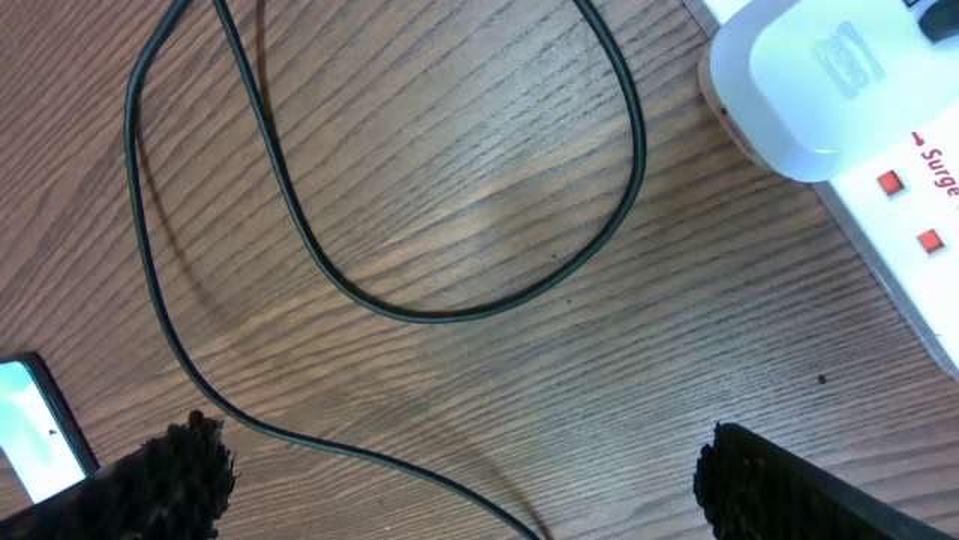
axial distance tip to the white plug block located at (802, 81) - 5cm
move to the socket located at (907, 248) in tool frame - 13cm to the right; 1cm up; 7cm forward
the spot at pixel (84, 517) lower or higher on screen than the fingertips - lower
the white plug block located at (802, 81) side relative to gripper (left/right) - right
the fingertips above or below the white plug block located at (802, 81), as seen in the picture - below
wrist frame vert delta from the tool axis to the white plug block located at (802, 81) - 6cm up
